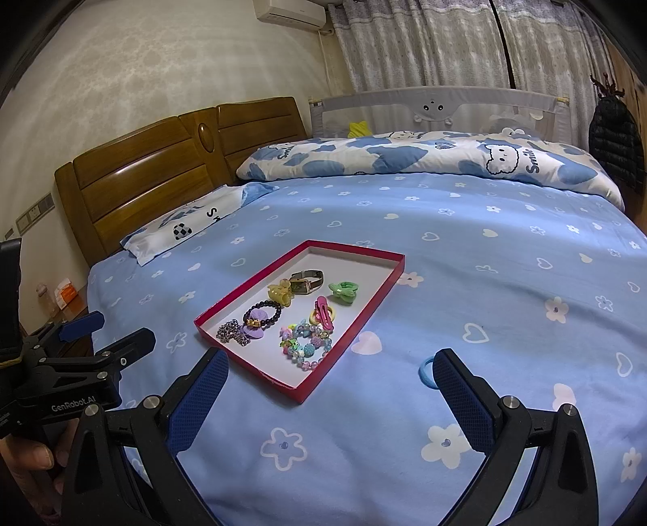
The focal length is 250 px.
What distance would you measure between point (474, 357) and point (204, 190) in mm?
1423

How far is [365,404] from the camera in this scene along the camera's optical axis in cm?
22.2

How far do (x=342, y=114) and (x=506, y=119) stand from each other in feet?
3.93

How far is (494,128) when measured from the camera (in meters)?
1.09

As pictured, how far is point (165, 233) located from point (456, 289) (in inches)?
36.88

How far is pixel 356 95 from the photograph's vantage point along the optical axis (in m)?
1.46

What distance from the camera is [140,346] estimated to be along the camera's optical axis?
5.41 inches

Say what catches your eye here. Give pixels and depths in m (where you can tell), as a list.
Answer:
- bedside table (63,314)
- pink clip (323,313): 0.336 m
- watch (309,281): 0.435 m
- red tray (246,361)
- blue hair tie (423,372)

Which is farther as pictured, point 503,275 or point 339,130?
point 339,130

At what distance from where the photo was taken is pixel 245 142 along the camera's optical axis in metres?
1.37

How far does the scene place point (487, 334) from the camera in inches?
10.27

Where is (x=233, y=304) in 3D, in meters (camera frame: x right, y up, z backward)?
(-0.156, -0.046, -0.392)

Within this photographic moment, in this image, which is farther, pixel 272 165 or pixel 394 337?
pixel 272 165

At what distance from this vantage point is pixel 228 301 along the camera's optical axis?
38.6 centimetres

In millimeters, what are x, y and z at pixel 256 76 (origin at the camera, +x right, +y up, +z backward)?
(-534, 1504, -1359)

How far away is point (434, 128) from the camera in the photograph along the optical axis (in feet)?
4.35

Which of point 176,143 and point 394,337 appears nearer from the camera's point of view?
point 394,337

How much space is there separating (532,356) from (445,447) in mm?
160
